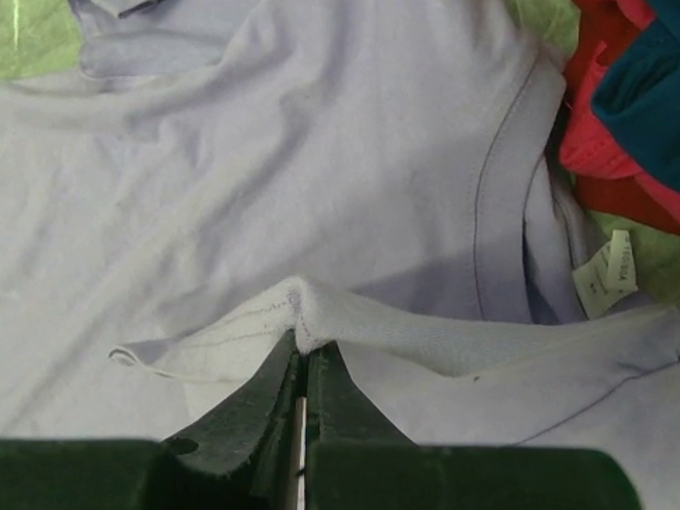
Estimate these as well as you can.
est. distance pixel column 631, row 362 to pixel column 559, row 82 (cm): 11.2
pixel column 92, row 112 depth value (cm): 29.0
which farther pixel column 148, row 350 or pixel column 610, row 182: pixel column 148, row 350
